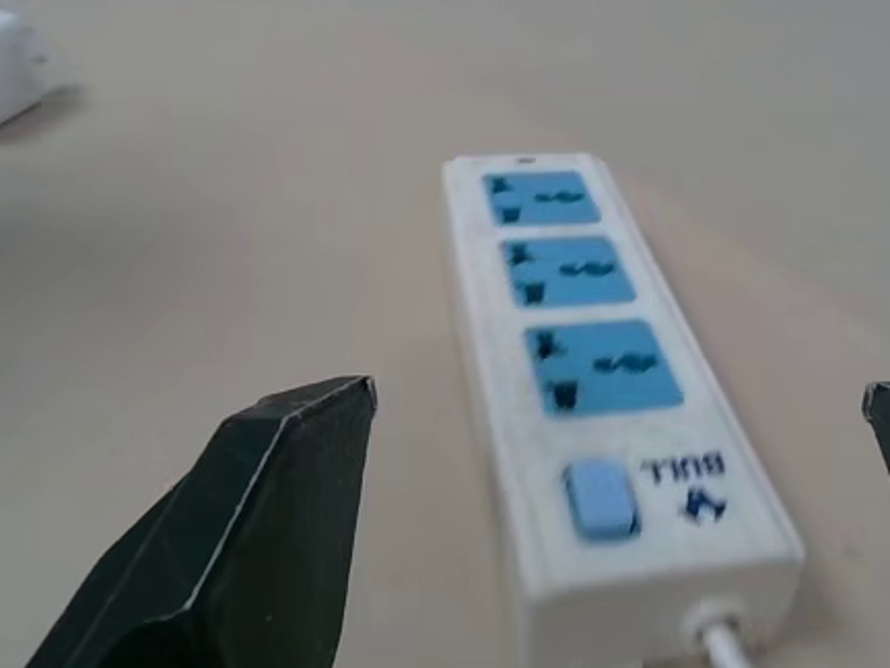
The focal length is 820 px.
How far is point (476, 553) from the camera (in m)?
0.198
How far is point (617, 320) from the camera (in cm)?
21.0
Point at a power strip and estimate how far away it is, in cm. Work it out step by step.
Position in the image: (598, 386)
Opposite edges: (488, 443), (725, 401)
Span in the image = √((725 − 488)² + (443 − 401)²) = 241 px
Actual span ≈ 5.5 cm
Depth = focal length × actual span ÷ span in the image = 820 × 5.5 ÷ 241 = 18.7 cm
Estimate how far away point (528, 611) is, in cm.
14.9
